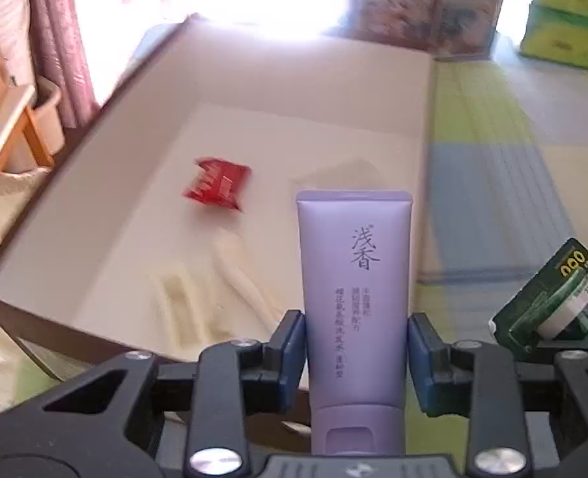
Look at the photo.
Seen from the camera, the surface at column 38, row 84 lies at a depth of 1461 mm.
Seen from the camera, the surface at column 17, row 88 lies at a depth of 1164 mm.
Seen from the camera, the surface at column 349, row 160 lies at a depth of 465 mm.
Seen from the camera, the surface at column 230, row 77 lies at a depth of 483 mm.
